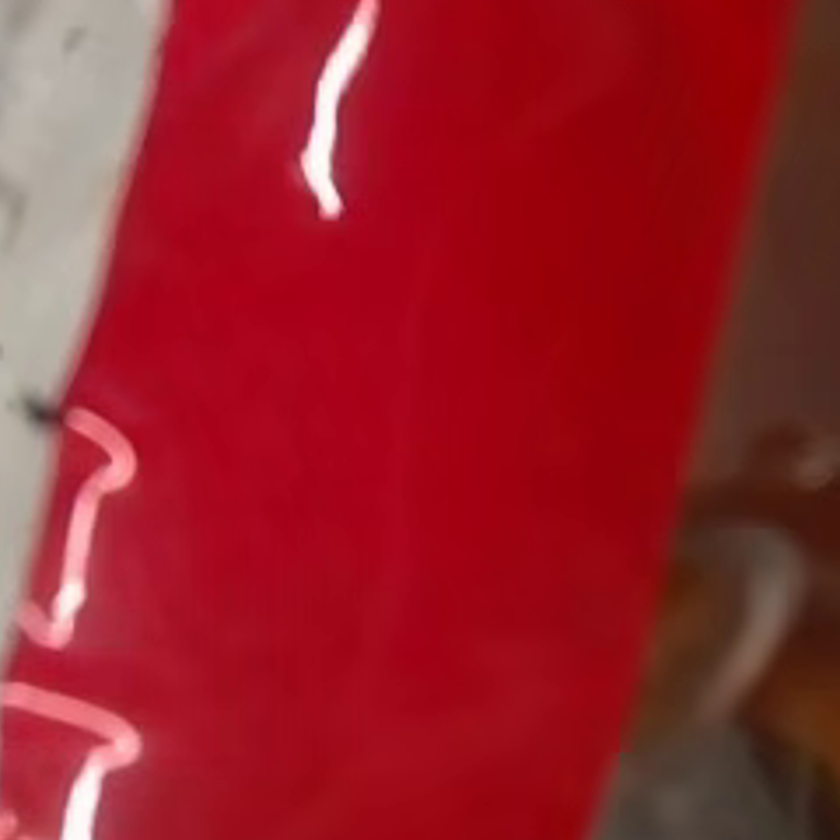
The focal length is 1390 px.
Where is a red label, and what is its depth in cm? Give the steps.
Pixel: (383, 400)
Edges: (114, 246), (705, 358)
Size in pixels = √((705 − 114)² + (358 − 246)²) = 602 px
True size ≈ 5.9 cm
Depth = focal length × true size / size in pixels = 1390 × 5.9 / 602 = 13.6 cm
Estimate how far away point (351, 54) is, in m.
0.13
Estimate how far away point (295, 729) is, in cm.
11.9
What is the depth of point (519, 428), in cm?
12.8
